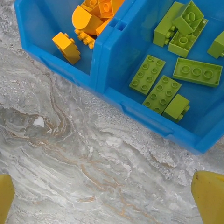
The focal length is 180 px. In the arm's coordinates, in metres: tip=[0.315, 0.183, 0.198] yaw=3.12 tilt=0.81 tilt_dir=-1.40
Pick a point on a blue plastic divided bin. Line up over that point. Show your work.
Blue plastic divided bin: at (72, 70)
Where the gripper would land: (127, 178)
Error right in the image ≈ -0.065 m
Error up in the image ≈ 0.150 m
Image right, in the arm's axes = (cos(yaw), sin(yaw)) = (cos(3.12), sin(3.12)) = (-1.000, 0.022)
Image up, in the arm's axes = (-sin(yaw), cos(yaw)) = (-0.022, -1.000)
Move = error right * image right + error up * image up = -0.065 * (-1.000, 0.022) + 0.150 * (-0.022, -1.000) = (0.062, -0.151) m
Goal = tip + move = (0.315, 0.183) + (0.062, -0.151) = (0.377, 0.032) m
Distance to move = sqrt(0.062^2 + (-0.151)^2) = 0.163 m
Lined up to begin with (within 0.02 m)? 0.163 >= 0.02, so no
